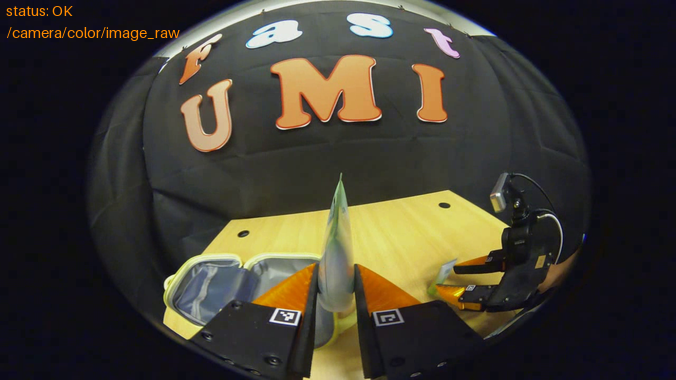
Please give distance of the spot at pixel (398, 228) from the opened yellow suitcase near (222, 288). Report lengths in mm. ~591 mm
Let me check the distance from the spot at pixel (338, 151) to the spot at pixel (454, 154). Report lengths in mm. It comes to 528 mm.
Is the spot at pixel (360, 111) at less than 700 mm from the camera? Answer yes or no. yes
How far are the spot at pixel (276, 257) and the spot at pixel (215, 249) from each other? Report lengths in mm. 382 mm or so.
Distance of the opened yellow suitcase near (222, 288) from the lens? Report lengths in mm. 292 mm, roughly.
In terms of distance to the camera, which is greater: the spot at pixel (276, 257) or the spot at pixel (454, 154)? The spot at pixel (454, 154) is further away.
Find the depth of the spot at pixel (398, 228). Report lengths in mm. 553 mm from the camera.
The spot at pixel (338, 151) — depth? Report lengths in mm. 609 mm from the camera.
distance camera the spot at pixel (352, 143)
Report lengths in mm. Estimated at 596 mm.
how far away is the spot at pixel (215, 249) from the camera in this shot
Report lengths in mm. It's 532 mm away.
